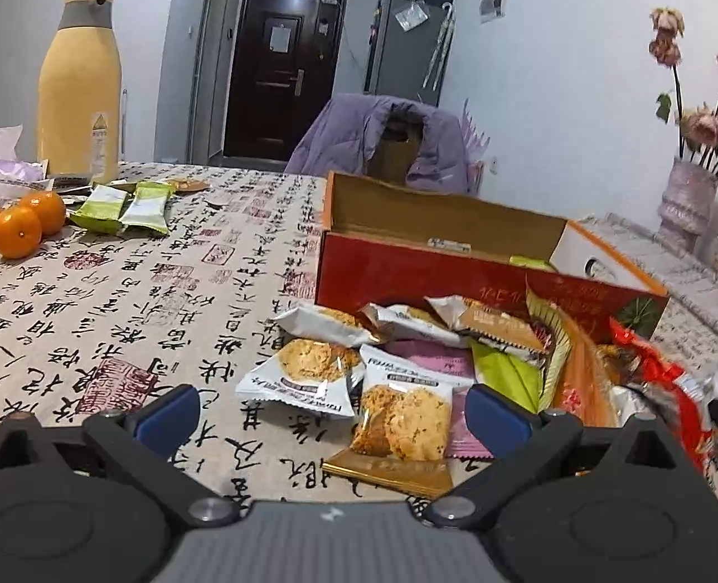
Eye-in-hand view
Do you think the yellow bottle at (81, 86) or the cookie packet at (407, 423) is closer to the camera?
The cookie packet.
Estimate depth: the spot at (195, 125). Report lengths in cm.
It's 341.2 cm away.
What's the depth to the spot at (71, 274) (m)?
About 0.296 m from the camera.
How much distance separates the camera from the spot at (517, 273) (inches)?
Close to 11.5 in.
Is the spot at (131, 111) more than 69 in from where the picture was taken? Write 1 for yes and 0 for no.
1
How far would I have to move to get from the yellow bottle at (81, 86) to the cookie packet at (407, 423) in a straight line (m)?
Roughly 0.587 m in a straight line.
